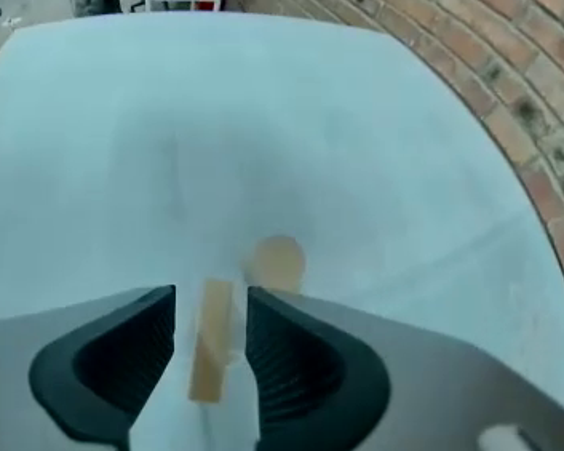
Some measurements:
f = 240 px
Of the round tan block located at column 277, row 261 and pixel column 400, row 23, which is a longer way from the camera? pixel column 400, row 23
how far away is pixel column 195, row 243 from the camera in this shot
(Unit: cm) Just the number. 16.1
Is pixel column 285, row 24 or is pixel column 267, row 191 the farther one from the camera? pixel column 285, row 24
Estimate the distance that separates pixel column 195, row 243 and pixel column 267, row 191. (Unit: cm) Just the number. 7.3
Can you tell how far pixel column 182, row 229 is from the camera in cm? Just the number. 16.2
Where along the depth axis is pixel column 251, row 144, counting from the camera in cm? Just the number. 21.1
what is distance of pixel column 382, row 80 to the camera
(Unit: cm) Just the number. 35.2
